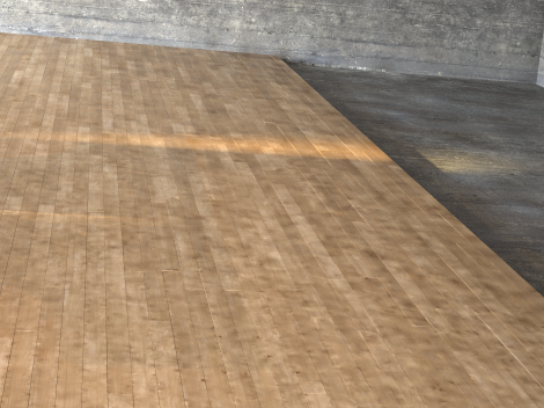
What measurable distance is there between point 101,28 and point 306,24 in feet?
7.12

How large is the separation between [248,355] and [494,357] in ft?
3.01

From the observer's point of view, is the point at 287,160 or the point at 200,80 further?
the point at 200,80

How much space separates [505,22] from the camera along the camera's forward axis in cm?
1117

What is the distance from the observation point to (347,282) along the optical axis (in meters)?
4.45

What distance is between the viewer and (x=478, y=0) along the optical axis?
11038 millimetres

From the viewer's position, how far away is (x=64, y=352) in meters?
3.51

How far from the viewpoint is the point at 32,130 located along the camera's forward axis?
641 centimetres

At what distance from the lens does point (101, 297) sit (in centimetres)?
399

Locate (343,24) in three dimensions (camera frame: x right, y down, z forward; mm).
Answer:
(769, -1910, 10869)

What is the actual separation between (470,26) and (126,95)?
479 centimetres

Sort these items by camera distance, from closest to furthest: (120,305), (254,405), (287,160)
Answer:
(254,405)
(120,305)
(287,160)

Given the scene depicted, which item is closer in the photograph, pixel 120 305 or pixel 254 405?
pixel 254 405

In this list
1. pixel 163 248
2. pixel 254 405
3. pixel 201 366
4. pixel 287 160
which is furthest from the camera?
pixel 287 160

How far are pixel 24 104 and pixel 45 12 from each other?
3.50m

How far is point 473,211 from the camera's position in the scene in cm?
604

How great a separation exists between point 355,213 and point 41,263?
183cm

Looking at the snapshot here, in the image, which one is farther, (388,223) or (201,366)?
(388,223)

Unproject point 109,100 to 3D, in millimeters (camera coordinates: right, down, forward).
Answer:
(-1210, -764, 7573)

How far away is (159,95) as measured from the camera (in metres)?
7.96

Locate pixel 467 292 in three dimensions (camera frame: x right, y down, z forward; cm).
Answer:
(83, 37, 449)

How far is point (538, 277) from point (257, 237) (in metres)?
1.37

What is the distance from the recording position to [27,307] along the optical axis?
12.5ft
